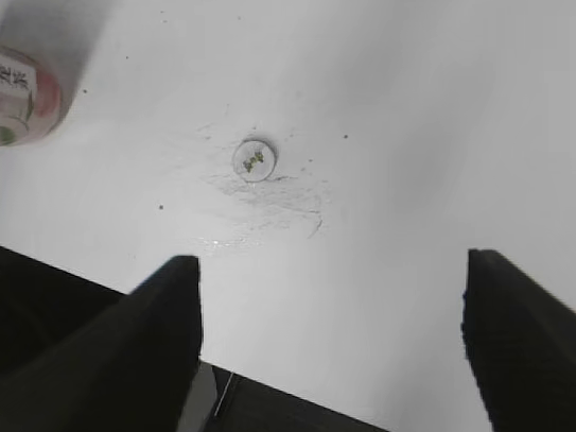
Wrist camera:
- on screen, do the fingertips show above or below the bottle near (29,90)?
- below
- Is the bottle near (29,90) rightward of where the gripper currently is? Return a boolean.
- false
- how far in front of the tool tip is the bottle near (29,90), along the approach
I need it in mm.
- approximately 210 mm
